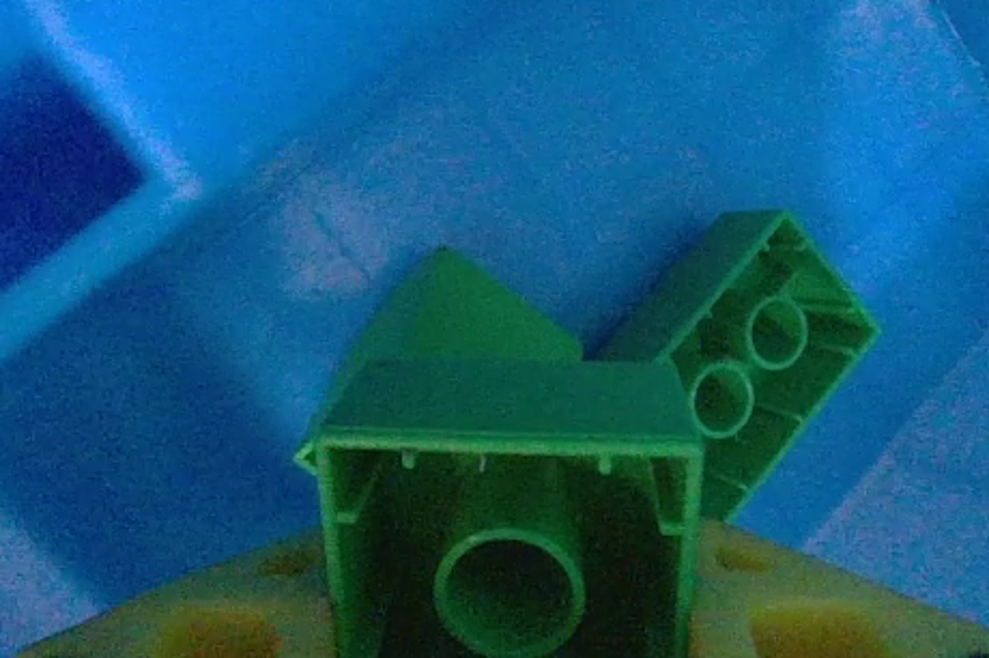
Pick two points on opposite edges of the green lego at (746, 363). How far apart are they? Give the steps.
Physical span ~ 3.6 cm
Edges: (658, 286), (808, 418)
Apparent span = sqrt((808 - 658)**2 + (418 - 286)**2) = 200 px
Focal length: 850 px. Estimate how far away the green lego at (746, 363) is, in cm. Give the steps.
Distance = focal length * physical span / apparent span = 850 * 3.6 / 200 = 15.3 cm
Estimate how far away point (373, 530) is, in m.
0.077
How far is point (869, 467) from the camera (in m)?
0.184
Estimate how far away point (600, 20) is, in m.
0.161
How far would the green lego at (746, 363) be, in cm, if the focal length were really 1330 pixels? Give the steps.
Distance = focal length * physical span / apparent span = 1330 * 3.6 / 200 = 23.9 cm
